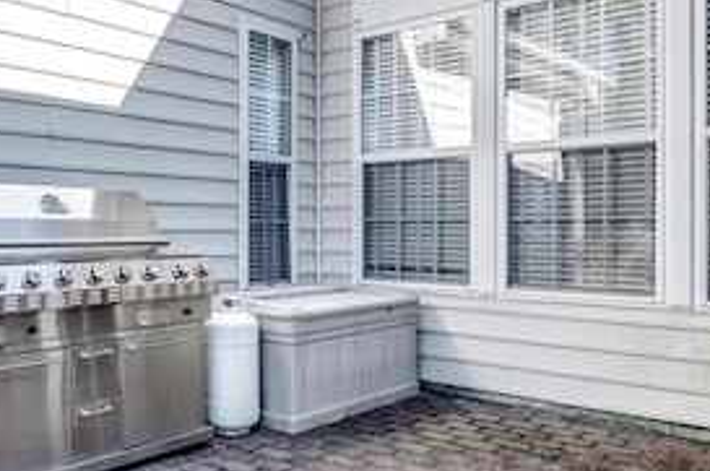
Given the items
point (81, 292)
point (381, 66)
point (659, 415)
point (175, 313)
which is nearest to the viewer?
point (81, 292)

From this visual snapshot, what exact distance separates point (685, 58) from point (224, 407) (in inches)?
127

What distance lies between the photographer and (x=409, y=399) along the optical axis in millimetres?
5179

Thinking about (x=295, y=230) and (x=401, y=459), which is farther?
(x=295, y=230)

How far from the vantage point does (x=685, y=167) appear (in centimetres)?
466

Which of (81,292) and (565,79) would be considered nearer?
(81,292)

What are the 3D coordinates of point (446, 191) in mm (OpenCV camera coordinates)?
(578, -312, 5403)

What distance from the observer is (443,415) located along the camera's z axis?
4816 mm

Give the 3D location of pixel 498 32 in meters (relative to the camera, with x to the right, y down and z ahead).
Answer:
(0.88, -1.33, 5.15)

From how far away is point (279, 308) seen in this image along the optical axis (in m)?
4.30

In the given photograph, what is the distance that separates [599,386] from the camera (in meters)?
4.91

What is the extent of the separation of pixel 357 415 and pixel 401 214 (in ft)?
5.14

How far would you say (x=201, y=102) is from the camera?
485 cm

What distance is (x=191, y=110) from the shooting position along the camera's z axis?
15.6 feet

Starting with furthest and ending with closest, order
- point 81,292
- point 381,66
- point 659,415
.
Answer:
point 381,66 > point 659,415 > point 81,292

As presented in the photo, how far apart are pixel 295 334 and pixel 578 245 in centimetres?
192

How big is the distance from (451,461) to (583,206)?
192 centimetres

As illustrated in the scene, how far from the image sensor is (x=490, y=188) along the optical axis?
521 centimetres

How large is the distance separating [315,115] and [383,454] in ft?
9.28

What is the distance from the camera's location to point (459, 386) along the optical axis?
529 centimetres

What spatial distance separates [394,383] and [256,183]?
5.52 ft

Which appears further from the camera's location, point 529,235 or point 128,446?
point 529,235

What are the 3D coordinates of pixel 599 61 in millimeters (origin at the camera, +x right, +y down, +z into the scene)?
(1413, -1064, 4913)
